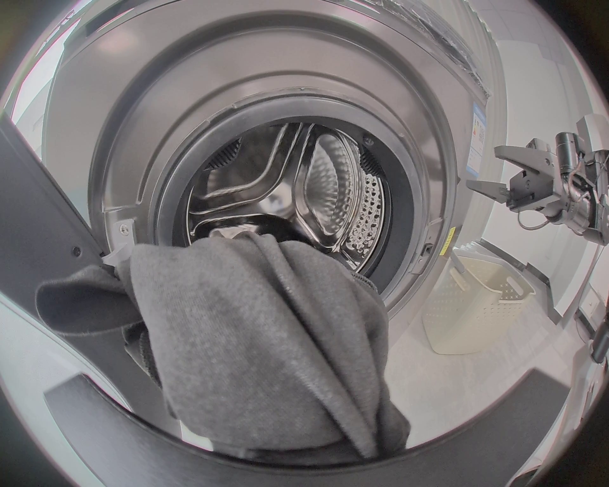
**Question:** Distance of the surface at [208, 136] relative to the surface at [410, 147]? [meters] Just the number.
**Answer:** 0.186

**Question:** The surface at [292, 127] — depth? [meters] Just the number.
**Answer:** 0.353

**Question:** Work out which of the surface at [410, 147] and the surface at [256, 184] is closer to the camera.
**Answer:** surface at [410, 147]

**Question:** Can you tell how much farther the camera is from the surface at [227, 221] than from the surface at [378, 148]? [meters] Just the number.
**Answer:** 0.261

